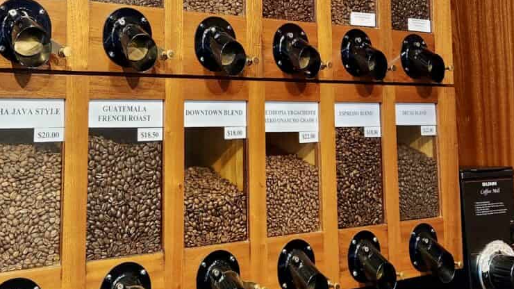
how far between the wooden coffee bean dispenser cabinet at (133, 96) and the glass-fronted coffee bin at (15, 185)
I need it in metres. -> 0.24 meters.
Which is nearer to the camera, would you say: the glass-fronted coffee bin at (15, 185) or the surface at (351, 46)? -> The glass-fronted coffee bin at (15, 185).
From where the camera stands, is the wooden coffee bean dispenser cabinet or the surface at (499, 76) closer? -> The wooden coffee bean dispenser cabinet.
Tell me how far into the scene the white name label at (21, 116) sits, measured from the camera. I need it in metres. -> 1.32 meters.
How far away does the surface at (101, 178) sit from the point where this was shot? I need it in metres. -> 1.38 meters.
